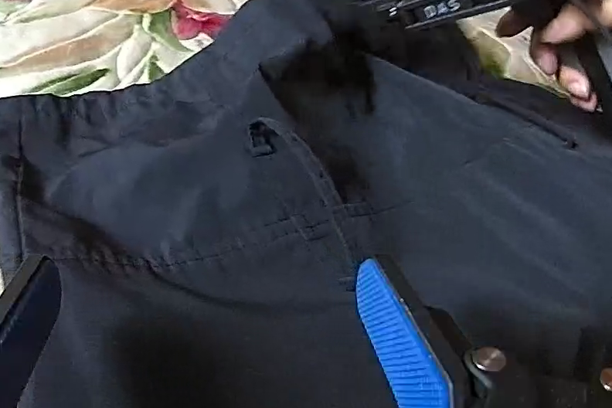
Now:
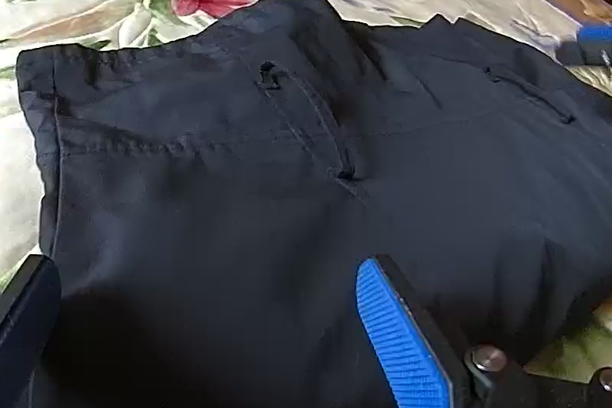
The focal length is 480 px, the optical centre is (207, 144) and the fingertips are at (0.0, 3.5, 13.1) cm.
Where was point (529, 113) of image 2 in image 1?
[529, 141]
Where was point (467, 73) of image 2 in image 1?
[463, 102]
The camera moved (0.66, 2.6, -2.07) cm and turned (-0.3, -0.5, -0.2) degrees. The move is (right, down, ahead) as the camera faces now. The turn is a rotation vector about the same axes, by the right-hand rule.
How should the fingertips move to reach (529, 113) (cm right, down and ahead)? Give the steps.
In image 1: (529, 141)
Lens distortion: too large to triangulate
Depth ≈ 25.5 cm
Right of the camera ≈ 20.5 cm
Down from the camera ≈ -1.9 cm
From the fingertips = (right, down, depth) - fingertips = (20.5, -1.9, 25.5) - (0.0, 3.5, 13.1) = (20.5, -5.4, 12.4) cm
Between the fingers? no
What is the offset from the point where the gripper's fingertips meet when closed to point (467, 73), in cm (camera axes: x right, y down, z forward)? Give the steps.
In image 1: (463, 102)
Lens distortion: too large to triangulate
Depth ≈ 29.8 cm
Right of the camera ≈ 18.2 cm
Down from the camera ≈ -4.9 cm
From the fingertips = (right, down, depth) - fingertips = (18.2, -4.9, 29.8) - (0.0, 3.5, 13.1) = (18.2, -8.4, 16.7) cm
Between the fingers? no
